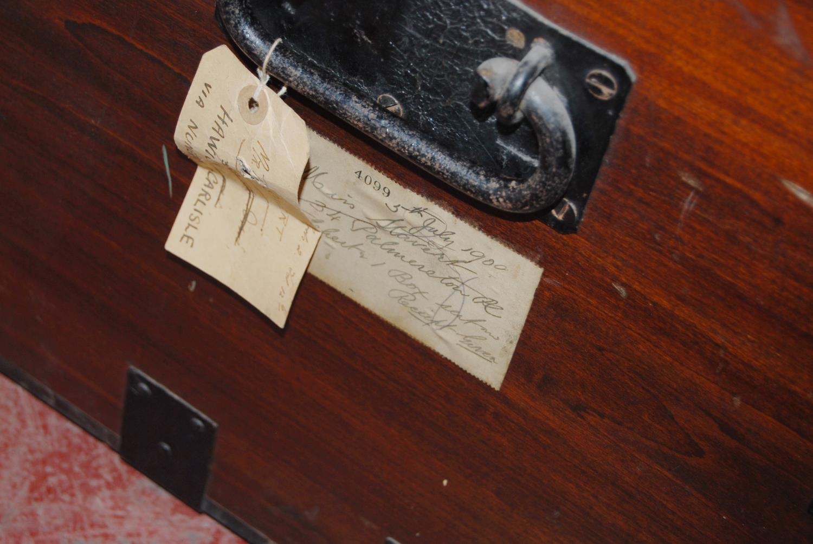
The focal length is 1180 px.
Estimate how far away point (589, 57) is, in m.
0.427
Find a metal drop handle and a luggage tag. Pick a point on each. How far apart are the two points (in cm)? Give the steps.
Metal drop handle: at (541, 115), depth ≈ 42.9 cm
Luggage tag: at (242, 185), depth ≈ 54.0 cm
Offset in the image plane ≈ 12.5 cm
Depth offset = 54.0 - 42.9 = 11.1 cm
Straight-line distance = sqrt(offset in the image plane^2 + depth offset^2) = sqrt(12.5^2 + 11.1^2) = 16.7 cm
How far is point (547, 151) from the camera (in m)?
0.436
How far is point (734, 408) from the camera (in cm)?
46.3
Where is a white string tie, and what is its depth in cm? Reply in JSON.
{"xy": [265, 73], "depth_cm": 48.1}
